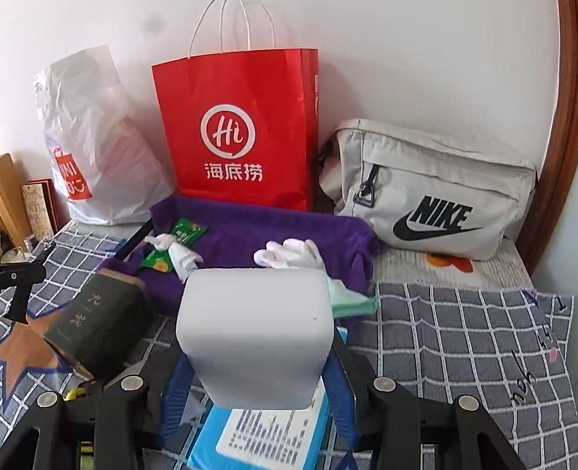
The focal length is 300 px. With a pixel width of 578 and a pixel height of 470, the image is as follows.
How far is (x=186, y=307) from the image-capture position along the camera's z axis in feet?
0.296

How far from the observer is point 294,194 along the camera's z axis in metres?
0.449

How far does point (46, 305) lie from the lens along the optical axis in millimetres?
325

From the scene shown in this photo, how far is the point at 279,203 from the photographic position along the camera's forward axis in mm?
463

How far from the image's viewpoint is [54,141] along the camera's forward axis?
1.172ft

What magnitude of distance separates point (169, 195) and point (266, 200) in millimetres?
179

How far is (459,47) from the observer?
0.363 m

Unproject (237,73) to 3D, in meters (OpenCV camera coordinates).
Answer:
(-0.064, -0.220, 0.352)

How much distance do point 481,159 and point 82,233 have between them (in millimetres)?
692

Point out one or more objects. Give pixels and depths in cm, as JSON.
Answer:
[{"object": "blue tissue pack", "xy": [267, 453], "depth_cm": 16.5}, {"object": "white sponge block", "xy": [257, 333], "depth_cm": 8.5}, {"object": "grey Nike pouch", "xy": [430, 194], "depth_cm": 37.8}]

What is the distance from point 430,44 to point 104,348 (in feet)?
2.040

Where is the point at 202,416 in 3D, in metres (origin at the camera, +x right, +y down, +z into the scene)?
(-0.079, 0.172, 0.234)

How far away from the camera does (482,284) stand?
0.371 metres

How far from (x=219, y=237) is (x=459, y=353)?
37.7 cm

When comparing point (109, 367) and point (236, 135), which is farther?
point (236, 135)

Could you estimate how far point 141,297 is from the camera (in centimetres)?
29.5

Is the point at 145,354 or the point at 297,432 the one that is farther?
the point at 145,354

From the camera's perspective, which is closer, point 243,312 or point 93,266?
point 243,312
